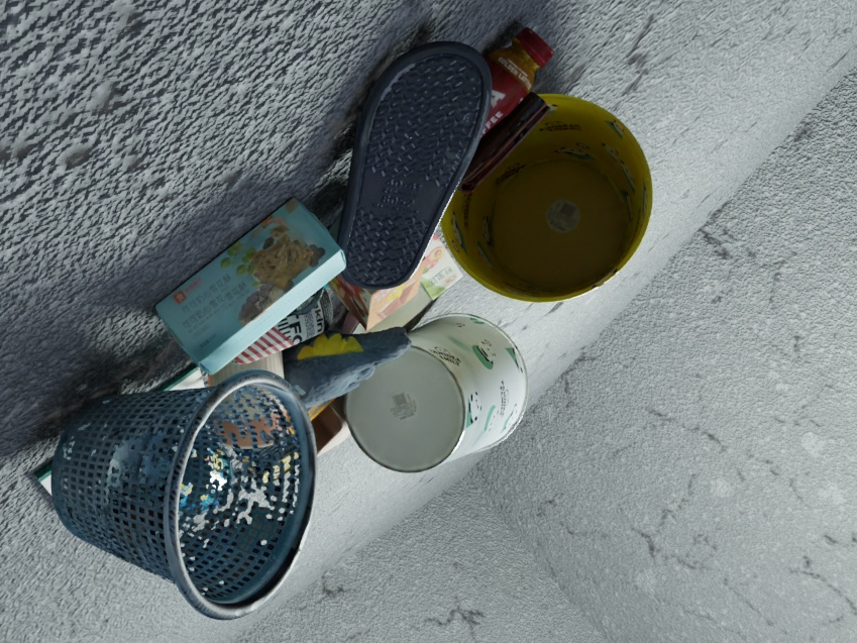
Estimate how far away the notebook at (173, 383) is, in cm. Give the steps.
Endpoints: (37, 485), (201, 369)
Actual size ~ 23.1 cm
Size in pixels = sqrt((201 - 37)**2 + (485 - 369)**2) = 201 px
Focal length ~ 930 px
Depth = focal length * actual size / size in pixels = 930 * 23.1 / 201 = 106.9 cm
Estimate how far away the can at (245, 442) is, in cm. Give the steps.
Endpoints: (209, 454), (303, 454)
Actual size ~ 12.2 cm
Size in pixels = 303 - 209 = 94 px
Depth = focal length * actual size / size in pixels = 930 * 12.2 / 94 = 120.7 cm
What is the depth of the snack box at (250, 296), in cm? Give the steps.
Endpoints: (179, 345), (324, 227)
Actual size ~ 17.9 cm
Size in pixels = sqrt((324 - 179)**2 + (345 - 227)**2) = 187 px
Depth = focal length * actual size / size in pixels = 930 * 17.9 / 187 = 89.0 cm
